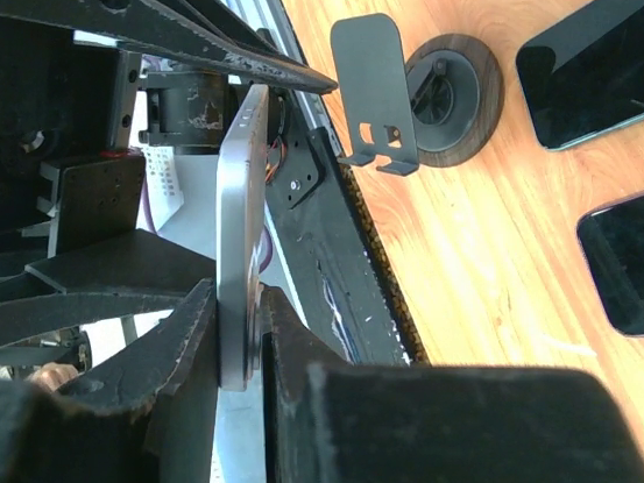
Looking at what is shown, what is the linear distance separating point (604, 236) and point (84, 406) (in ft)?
1.011

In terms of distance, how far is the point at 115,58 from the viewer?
194 mm

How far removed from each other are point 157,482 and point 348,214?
1.358 feet

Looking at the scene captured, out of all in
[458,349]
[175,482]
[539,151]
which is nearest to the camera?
[175,482]

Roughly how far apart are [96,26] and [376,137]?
0.768 feet

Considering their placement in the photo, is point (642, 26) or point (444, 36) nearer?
point (642, 26)

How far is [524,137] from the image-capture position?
0.332 metres

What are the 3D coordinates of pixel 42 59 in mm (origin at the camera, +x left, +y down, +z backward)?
(92, -60, -153)

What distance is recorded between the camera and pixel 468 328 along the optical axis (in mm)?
379

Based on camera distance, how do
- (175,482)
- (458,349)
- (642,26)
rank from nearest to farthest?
(175,482)
(642,26)
(458,349)

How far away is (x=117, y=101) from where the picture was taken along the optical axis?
0.202 metres

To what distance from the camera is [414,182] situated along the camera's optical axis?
40.6 cm

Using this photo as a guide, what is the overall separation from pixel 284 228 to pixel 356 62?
0.248 meters

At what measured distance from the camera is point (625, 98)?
0.279 m

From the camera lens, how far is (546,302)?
0.331 m

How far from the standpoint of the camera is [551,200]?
1.058 ft

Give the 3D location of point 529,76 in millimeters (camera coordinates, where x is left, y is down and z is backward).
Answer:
(-125, -101, -319)

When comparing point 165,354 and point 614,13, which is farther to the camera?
point 614,13

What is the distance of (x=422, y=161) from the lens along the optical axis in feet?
1.273

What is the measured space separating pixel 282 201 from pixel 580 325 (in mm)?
313

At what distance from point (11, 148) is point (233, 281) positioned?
0.113 metres

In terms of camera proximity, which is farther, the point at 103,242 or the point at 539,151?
the point at 539,151

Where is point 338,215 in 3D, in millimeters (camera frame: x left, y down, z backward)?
(-14, -25, -481)
